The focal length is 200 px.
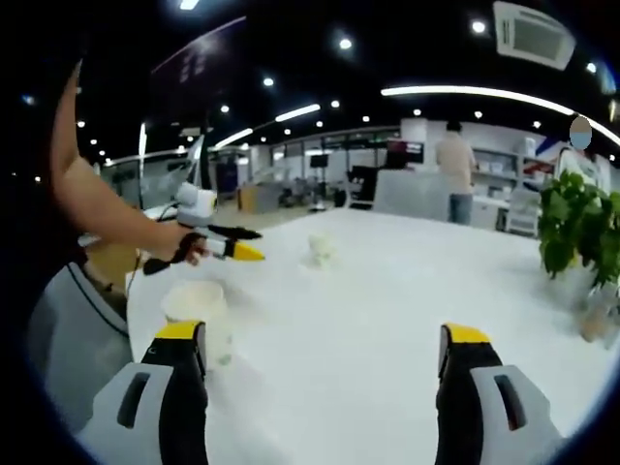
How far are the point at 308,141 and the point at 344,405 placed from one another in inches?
243.66

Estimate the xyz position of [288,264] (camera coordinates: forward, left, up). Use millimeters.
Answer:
(518, 80, -76)

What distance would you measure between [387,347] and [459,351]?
0.211 metres

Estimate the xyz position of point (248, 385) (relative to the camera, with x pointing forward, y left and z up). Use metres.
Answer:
(0.184, 0.084, -0.177)

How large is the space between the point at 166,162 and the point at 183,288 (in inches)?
270.53

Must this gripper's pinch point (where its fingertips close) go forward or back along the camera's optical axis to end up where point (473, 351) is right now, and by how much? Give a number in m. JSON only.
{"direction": "back", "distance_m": 0.069}

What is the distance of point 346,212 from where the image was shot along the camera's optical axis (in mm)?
1200

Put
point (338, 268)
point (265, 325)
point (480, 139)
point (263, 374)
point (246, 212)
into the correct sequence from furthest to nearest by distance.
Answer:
point (246, 212) > point (480, 139) > point (338, 268) > point (265, 325) > point (263, 374)

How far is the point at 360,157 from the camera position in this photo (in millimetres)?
5491

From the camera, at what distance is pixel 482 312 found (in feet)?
0.883

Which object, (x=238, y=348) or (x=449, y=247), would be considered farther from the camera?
(x=449, y=247)

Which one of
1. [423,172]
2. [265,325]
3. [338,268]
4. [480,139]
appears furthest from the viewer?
[480,139]

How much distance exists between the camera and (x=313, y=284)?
422 mm

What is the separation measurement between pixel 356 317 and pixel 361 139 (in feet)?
19.563

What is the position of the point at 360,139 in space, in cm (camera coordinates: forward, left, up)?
(540.7, -118.9, 275.7)

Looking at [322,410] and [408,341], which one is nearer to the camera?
[322,410]

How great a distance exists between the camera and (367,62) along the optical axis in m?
2.273

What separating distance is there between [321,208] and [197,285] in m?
5.086

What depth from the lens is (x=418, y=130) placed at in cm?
423.3

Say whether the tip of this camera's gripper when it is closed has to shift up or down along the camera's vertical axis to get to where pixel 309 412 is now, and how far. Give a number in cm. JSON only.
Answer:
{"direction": "down", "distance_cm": 12.9}

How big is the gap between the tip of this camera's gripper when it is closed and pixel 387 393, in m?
0.144

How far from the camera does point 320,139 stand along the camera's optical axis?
559.6 centimetres

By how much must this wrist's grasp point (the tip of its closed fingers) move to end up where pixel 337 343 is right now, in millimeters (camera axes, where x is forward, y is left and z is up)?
(131, -14, -96)

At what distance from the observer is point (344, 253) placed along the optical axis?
1.922 feet

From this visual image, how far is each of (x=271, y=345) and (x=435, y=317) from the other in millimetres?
266

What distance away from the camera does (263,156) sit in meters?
5.560

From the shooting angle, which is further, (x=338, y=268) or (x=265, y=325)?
(x=338, y=268)
